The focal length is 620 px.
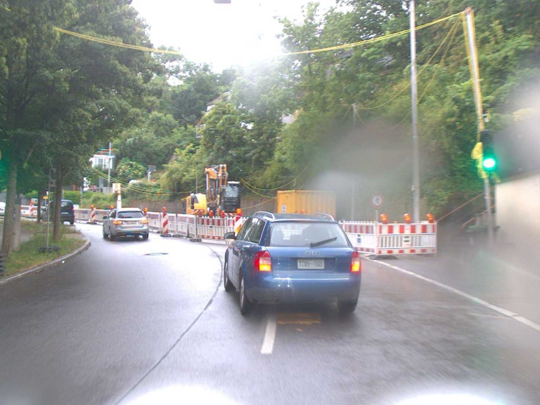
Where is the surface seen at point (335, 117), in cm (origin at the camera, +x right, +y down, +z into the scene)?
(359, -446, 3400)

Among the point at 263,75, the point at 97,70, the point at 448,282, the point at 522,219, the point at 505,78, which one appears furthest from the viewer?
the point at 263,75

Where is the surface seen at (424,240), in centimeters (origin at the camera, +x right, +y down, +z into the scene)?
(528, 125, 2103)

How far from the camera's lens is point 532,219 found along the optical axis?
1385 cm

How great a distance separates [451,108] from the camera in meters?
21.3

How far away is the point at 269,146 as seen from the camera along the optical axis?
42.7 m

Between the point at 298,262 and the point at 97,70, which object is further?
the point at 97,70

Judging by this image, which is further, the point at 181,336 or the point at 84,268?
the point at 84,268

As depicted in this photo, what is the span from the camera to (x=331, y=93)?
39.4 meters

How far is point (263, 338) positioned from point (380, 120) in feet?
64.5

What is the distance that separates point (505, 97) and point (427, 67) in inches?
158

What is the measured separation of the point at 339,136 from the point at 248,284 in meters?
21.4

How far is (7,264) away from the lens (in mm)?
15822

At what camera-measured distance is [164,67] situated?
1870cm

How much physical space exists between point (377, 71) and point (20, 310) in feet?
88.4

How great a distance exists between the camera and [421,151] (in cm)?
2278

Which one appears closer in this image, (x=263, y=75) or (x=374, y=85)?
(x=374, y=85)

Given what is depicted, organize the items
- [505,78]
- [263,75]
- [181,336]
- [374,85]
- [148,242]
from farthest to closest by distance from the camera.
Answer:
[263,75] → [374,85] → [148,242] → [505,78] → [181,336]

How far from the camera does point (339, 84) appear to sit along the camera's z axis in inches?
1390

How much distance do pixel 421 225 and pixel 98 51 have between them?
1068cm

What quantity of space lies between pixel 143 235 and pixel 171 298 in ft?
63.7

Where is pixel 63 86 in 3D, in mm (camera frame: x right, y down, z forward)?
(-5040, -2706, 15526)

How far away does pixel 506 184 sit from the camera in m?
15.3
